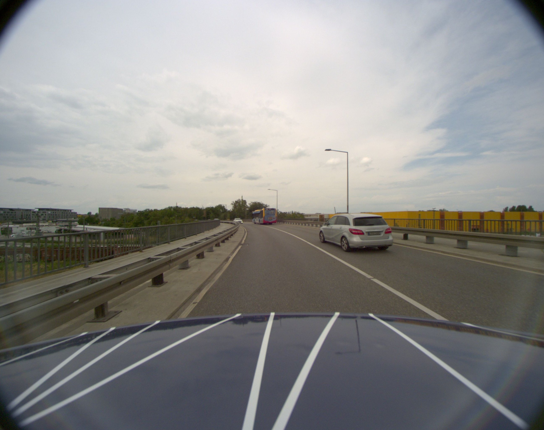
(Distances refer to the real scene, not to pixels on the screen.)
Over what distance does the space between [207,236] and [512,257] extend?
50.2ft

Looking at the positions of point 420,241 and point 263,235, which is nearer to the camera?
point 420,241

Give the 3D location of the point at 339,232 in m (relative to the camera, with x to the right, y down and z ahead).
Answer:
(2.77, 0.63, 7.92)

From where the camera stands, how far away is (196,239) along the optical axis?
13.0 meters

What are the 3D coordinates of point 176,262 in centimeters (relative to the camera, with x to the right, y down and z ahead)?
(-220, 103, 434)

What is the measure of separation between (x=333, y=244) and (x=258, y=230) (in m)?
14.6

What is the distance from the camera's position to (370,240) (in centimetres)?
620

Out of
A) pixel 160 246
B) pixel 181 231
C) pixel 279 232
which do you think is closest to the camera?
pixel 160 246

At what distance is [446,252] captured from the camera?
7.16m

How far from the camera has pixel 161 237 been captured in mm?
9358

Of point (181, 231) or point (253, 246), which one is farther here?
point (181, 231)

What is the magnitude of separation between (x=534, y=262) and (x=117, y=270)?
1198 cm

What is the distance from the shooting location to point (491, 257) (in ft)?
20.1

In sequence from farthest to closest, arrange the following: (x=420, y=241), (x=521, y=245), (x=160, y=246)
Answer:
1. (x=420, y=241)
2. (x=160, y=246)
3. (x=521, y=245)

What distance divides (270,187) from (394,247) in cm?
4306

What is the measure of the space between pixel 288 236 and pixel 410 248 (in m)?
9.61

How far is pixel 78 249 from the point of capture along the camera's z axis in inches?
202

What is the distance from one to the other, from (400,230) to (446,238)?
2.75 metres

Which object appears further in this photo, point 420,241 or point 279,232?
point 279,232

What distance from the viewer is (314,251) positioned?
8.68 m

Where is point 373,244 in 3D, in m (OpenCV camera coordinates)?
(3.19, 0.88, 6.10)

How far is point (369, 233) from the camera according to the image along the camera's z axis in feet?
20.5

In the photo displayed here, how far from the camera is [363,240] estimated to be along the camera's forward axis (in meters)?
6.33
